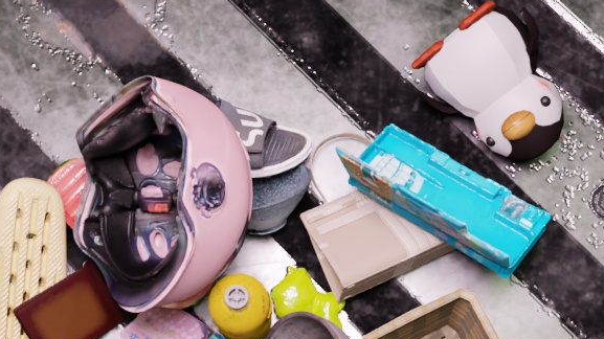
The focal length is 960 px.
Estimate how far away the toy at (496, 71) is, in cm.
117.9
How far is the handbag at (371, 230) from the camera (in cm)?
118.2
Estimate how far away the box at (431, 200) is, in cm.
110.4
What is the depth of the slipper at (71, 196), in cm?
119.3
